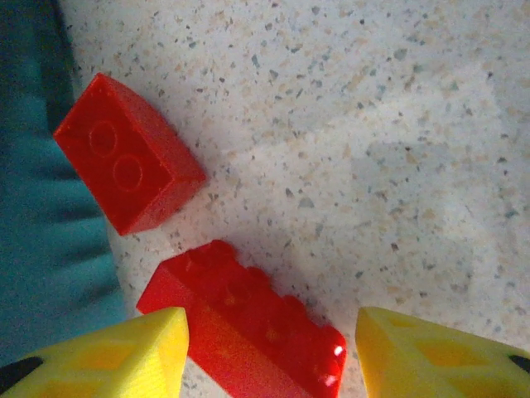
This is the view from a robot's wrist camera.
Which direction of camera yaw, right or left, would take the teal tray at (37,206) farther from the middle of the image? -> right
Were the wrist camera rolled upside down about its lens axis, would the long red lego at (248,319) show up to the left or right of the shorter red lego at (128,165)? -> left
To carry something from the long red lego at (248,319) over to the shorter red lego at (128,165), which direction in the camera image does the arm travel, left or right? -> left
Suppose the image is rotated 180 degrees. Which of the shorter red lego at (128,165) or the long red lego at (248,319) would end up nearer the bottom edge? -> the shorter red lego
